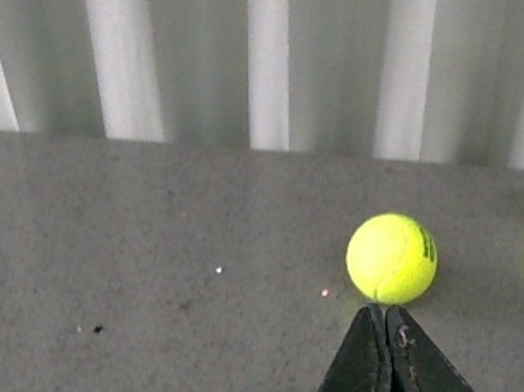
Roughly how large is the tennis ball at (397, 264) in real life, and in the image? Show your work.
Physical size ≈ 6.6 cm
Edge pixels: (360, 227), (424, 291)
Size in the image = √((424 - 360)² + (291 - 227)²) = 91 px
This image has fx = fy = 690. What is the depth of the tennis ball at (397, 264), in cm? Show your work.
Depth = focal length × physical size / size in the image = 690 × 6.6 / 91 = 50.0 cm
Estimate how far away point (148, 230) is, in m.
0.59
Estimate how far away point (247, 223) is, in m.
0.60
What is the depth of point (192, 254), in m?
0.56
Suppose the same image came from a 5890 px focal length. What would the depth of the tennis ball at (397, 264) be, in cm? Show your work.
Depth = focal length × physical size / size in the image = 5890 × 6.6 / 91 = 427.2 cm
